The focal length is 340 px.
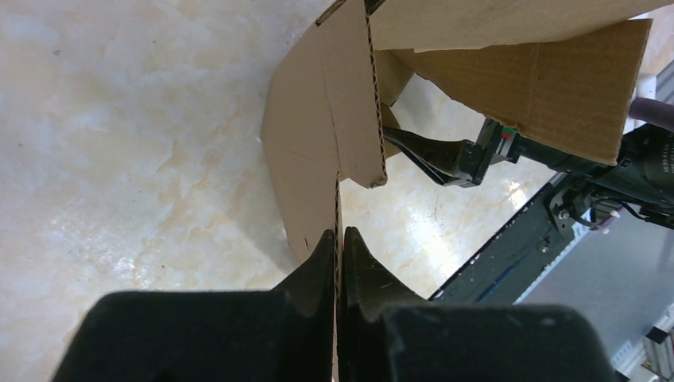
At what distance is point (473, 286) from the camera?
0.44m

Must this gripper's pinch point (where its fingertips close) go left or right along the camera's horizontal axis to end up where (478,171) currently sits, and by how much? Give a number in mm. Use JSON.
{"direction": "right", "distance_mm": 77}

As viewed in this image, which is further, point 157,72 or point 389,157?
point 389,157

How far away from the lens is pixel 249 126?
0.901ft

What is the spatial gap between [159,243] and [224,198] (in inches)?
2.39

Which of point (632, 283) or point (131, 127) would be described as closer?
point (131, 127)

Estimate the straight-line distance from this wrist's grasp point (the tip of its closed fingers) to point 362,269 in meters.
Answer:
0.05

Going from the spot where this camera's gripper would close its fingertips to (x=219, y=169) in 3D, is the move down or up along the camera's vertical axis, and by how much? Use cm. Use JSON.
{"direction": "up", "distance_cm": 3.7}

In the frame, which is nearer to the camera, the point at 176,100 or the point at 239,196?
the point at 176,100

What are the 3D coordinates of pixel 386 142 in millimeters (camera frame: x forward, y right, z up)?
(302, 39, 42)

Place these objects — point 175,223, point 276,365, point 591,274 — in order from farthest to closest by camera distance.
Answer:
point 591,274
point 175,223
point 276,365

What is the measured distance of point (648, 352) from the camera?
0.73 m

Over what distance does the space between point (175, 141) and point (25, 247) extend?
123 millimetres

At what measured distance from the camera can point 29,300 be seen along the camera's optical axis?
24.5 cm

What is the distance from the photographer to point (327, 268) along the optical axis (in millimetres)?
99

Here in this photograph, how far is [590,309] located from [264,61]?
2.125 ft

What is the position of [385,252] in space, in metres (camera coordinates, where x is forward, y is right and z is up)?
(0.368, 0.046, -0.066)

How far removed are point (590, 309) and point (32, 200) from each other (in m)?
0.75

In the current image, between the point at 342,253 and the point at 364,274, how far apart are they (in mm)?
21

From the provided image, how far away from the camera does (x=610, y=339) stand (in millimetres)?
638

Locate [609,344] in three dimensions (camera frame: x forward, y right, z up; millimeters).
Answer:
(644, 506, -292)

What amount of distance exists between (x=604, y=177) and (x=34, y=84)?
1.199ft

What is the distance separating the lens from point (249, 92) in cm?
26.8

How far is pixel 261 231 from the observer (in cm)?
30.4

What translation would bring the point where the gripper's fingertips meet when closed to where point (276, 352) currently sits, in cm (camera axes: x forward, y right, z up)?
(-11.7, -0.6, 0.4)

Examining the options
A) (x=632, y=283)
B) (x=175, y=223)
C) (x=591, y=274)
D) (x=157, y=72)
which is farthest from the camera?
(x=632, y=283)

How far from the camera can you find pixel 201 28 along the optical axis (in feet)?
0.80
